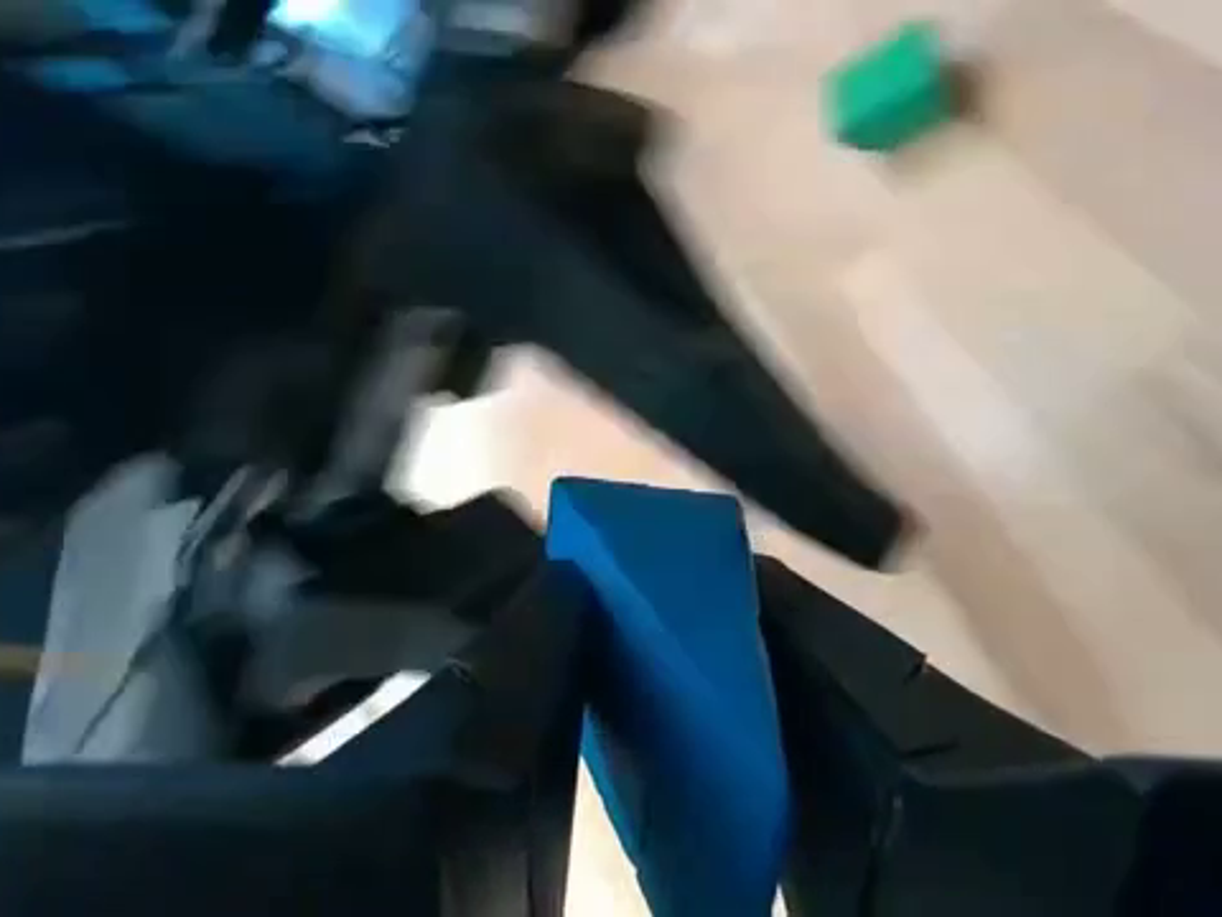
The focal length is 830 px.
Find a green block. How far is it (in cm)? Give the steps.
Location: (887, 90)
Endpoints: (867, 53), (915, 137)
Size in the image = sqrt((915 - 867)^2 + (137 - 53)^2) = 97 px
Physical size ≈ 3.4 cm
Depth = focal length * physical size / size in the image = 830 * 3.4 / 97 = 29.1 cm
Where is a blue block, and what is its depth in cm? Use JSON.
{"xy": [683, 734], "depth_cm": 8.6}
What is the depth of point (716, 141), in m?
0.37
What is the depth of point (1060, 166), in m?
0.24
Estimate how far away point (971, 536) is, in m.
0.23
